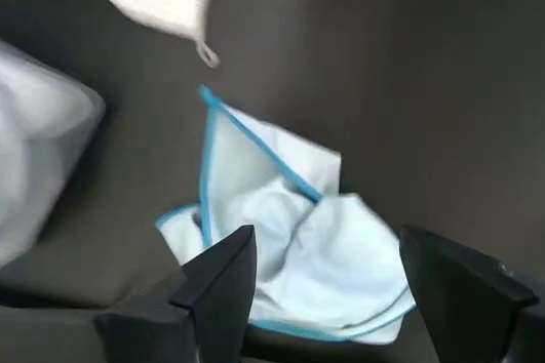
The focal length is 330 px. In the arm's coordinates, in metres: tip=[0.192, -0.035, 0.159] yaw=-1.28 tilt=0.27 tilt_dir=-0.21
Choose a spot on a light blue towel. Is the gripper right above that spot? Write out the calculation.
Light blue towel: at (334, 296)
Where the gripper would land: (287, 192)
Error right in the picture ≈ 0.027 m
Error up in the picture ≈ -0.067 m
Picture right, in the arm's axes = (cos(yaw), sin(yaw)) = (cos(-1.28), sin(-1.28)) = (0.287, -0.958)
Picture up, in the arm's axes = (-sin(yaw), cos(yaw)) = (0.958, 0.287)
Move = error right × picture right + error up × picture up = 0.027 × (0.287, -0.958) + (-0.067) × (0.958, 0.287) = (-0.056, -0.045) m
New position = tip + move = (0.192, -0.035) + (-0.056, -0.045) = (0.136, -0.080) m
Distance to move = √((-0.056)² + (-0.045)²) = 0.072 m
Lined up (within 0.02 m)? 0.072 ≥ 0.02, so no
